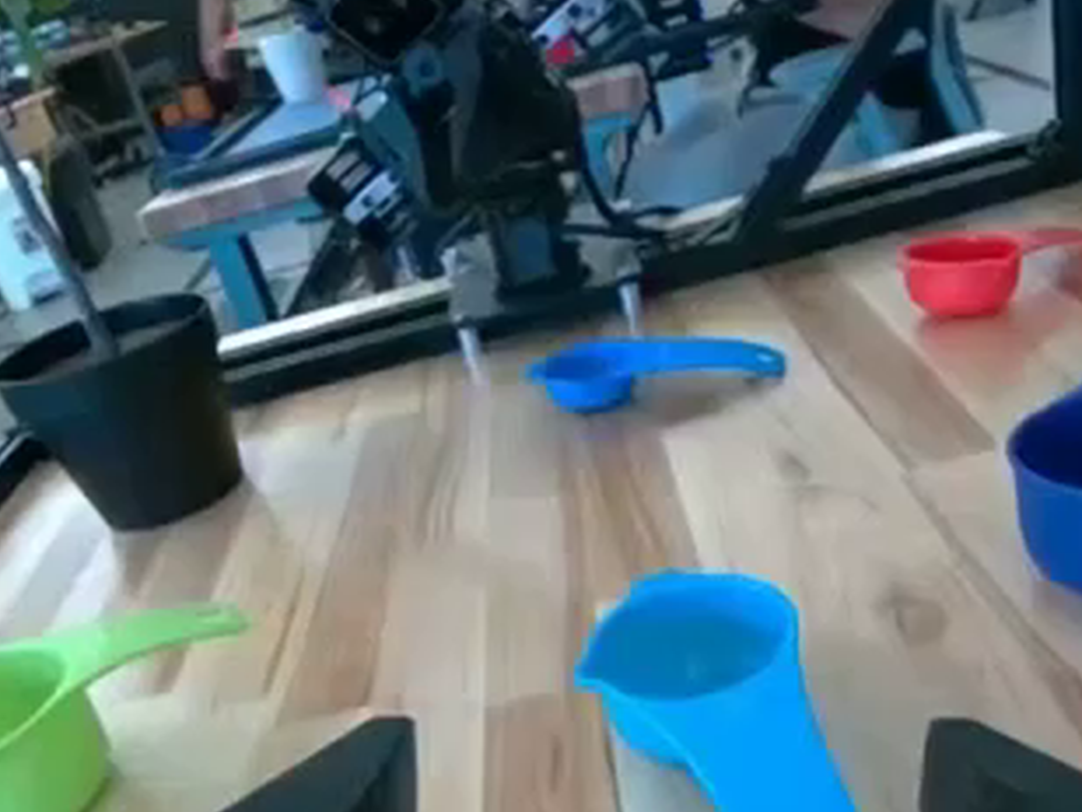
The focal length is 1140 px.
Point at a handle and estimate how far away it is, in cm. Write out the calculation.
Pixel: (96, 649)
Opposite edges: (64, 661), (230, 606)
Apparent span = sqrt((230 - 64)**2 + (661 - 606)**2) = 175 px
Actual span ~ 6.5 cm
Depth = focal length * actual span / apparent span = 1140 * 6.5 / 175 = 42.3 cm
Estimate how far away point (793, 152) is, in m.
0.699
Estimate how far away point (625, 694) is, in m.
0.331
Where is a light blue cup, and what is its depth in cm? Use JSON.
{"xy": [751, 747], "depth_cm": 30.6}
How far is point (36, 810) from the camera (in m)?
0.389
